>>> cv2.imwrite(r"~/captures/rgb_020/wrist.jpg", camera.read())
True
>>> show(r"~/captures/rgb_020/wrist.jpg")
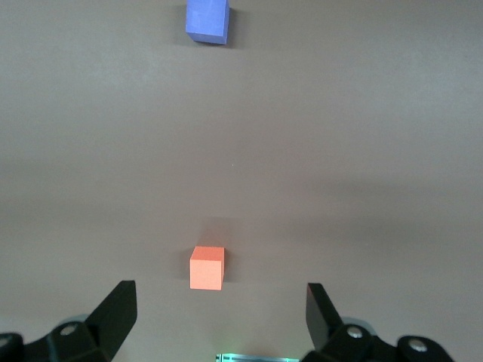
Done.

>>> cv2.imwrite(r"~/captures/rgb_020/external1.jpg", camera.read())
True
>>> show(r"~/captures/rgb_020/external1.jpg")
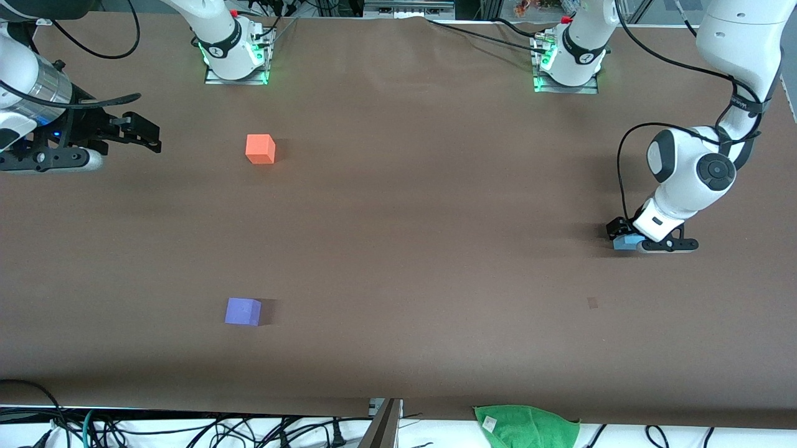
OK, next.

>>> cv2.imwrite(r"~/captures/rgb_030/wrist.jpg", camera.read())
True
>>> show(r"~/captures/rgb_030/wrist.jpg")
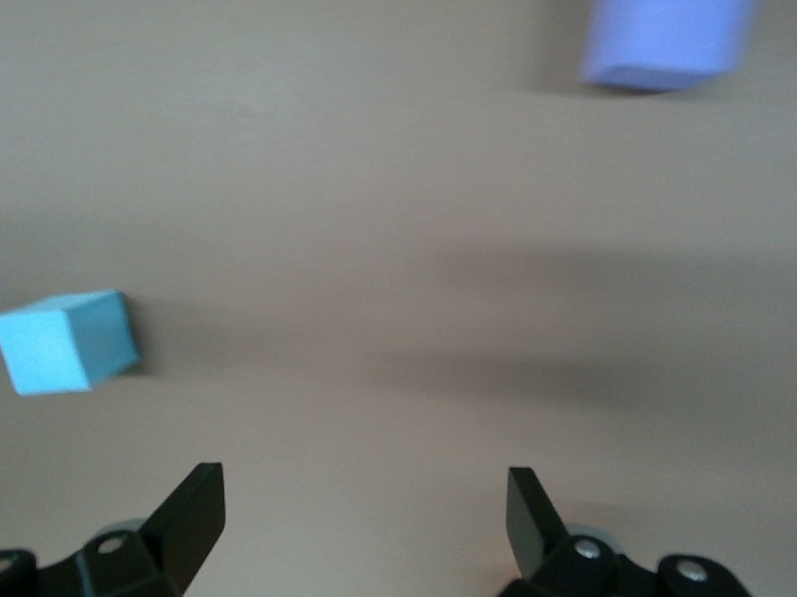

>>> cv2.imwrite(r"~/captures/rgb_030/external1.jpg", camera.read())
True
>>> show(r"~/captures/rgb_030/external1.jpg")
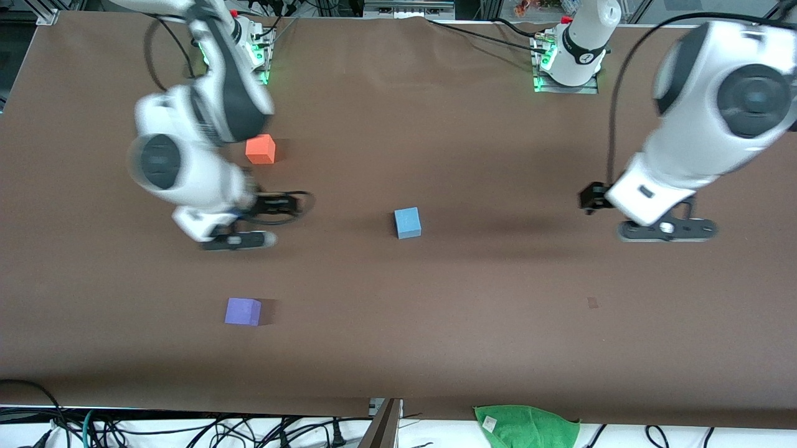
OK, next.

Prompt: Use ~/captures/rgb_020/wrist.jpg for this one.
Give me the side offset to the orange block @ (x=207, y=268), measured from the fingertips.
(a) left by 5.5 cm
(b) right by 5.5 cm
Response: a

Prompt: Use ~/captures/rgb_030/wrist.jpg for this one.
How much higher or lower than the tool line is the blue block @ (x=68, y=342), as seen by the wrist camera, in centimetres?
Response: up by 0.8 cm

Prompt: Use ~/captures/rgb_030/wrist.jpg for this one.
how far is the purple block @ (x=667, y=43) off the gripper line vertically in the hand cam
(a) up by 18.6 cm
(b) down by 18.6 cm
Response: a

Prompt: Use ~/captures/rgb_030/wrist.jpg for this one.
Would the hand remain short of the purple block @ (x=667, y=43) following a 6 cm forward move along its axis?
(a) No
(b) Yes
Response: b

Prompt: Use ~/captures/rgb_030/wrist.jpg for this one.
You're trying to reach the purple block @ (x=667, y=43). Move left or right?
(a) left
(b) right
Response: b

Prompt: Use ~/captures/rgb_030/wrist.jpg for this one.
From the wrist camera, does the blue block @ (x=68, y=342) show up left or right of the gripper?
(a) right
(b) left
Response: b

